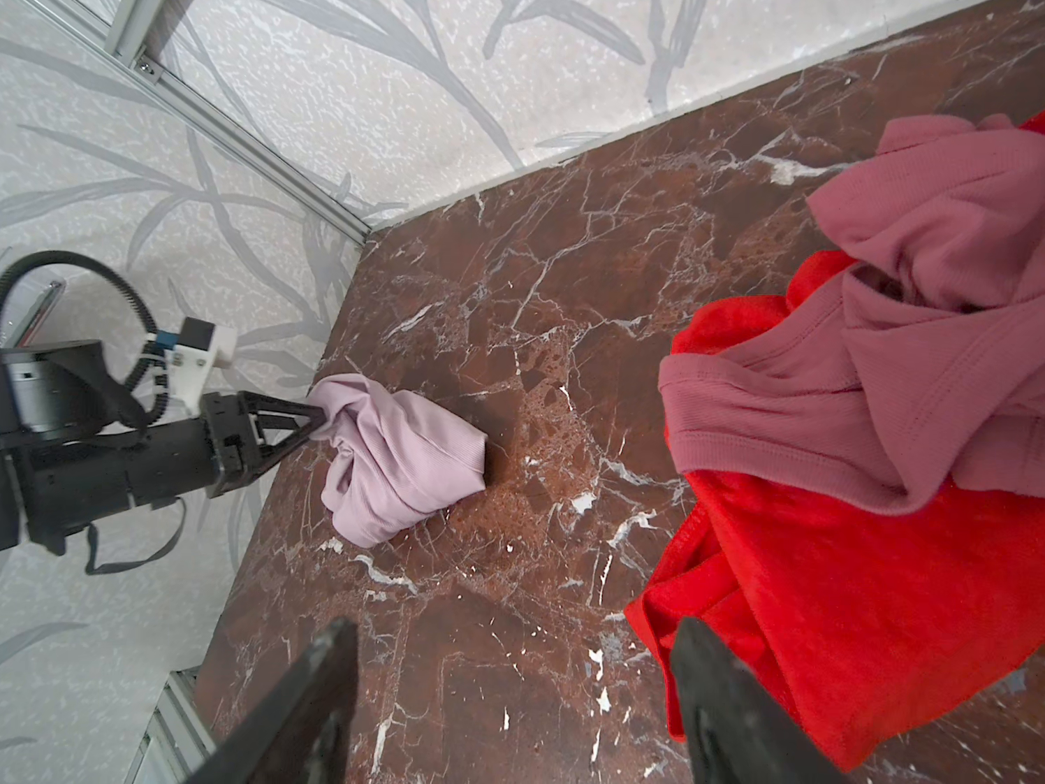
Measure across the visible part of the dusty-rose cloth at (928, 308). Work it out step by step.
Actual size ≈ 19.0 cm
Edge pixels: (928, 116), (928, 502)
Apparent size = 502 − 116 = 386 px
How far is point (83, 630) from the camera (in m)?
0.63
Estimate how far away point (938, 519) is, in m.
0.21
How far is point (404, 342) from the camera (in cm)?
63.6
